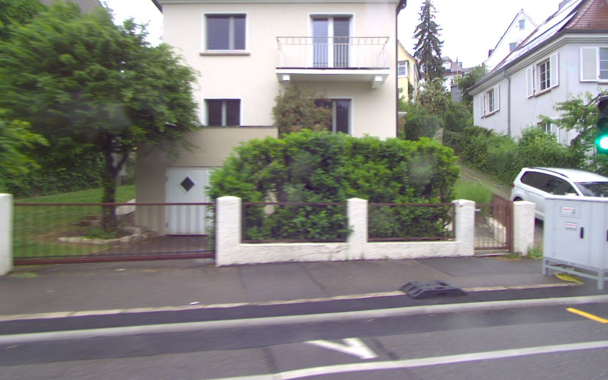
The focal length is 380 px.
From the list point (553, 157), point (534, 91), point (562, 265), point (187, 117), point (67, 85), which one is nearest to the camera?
point (562, 265)

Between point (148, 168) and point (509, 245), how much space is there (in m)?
10.1

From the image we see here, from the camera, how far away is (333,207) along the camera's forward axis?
726 centimetres

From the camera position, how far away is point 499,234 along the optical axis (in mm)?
9215

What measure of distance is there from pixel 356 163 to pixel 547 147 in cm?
1042

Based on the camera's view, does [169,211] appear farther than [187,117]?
Yes

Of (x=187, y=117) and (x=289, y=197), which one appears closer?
(x=289, y=197)

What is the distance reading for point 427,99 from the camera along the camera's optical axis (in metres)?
49.9

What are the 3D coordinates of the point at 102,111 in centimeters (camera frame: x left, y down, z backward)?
(502, -188, -946)

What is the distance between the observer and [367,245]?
7281mm

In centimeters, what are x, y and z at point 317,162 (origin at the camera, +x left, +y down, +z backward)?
(-27, -52, -759)

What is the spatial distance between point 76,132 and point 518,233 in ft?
35.4

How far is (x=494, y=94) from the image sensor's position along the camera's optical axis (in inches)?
955

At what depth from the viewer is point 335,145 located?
298 inches

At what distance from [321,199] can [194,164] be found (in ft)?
20.0

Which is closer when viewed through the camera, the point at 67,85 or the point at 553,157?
the point at 67,85

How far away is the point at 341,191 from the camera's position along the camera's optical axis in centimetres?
734

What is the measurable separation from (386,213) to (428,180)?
1.47 m

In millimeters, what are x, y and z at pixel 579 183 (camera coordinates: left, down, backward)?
(-7397, -168, -10276)

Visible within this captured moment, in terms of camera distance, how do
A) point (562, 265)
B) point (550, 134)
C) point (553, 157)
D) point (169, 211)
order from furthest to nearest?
point (550, 134)
point (553, 157)
point (169, 211)
point (562, 265)

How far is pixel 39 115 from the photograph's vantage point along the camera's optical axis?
8403 mm

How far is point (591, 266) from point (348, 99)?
9508 millimetres

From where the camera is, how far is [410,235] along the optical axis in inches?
303
